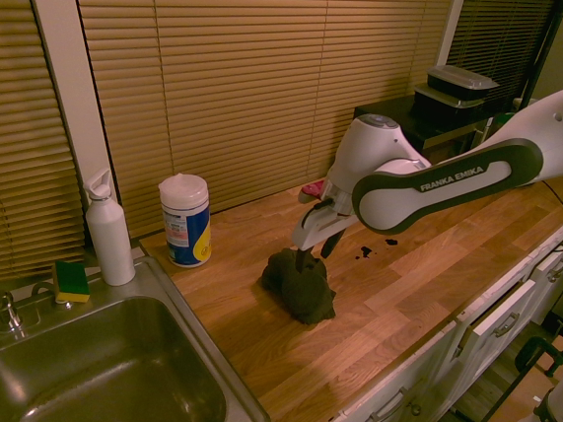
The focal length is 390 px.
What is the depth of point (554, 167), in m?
0.50
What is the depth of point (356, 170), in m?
0.67
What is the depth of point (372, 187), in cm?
57.7
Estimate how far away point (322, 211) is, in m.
0.71
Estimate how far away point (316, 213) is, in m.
0.70
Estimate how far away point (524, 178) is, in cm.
49.5
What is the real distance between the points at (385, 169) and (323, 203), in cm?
13.8
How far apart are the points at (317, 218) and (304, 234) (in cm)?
4.0
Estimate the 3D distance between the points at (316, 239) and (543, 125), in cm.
40.0
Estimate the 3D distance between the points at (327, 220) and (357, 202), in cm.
13.0
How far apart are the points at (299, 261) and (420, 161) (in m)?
0.32
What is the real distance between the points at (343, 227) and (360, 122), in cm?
23.8
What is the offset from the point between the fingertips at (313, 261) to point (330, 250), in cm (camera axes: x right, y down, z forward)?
4.0, -2.3, 1.0
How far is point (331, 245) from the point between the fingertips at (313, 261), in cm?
5.5
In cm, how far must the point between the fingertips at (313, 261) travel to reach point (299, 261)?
5.7
